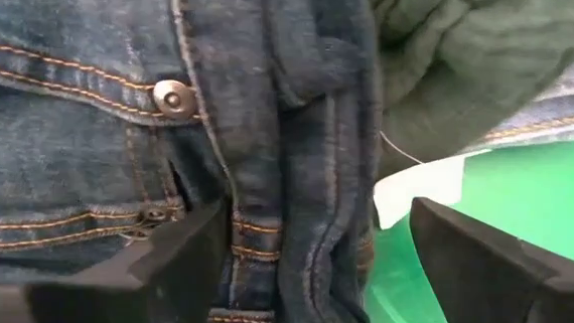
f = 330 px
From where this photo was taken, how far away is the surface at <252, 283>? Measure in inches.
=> 3.9
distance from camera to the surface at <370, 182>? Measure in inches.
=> 3.5
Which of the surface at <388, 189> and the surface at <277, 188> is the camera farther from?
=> surface at <388, 189>
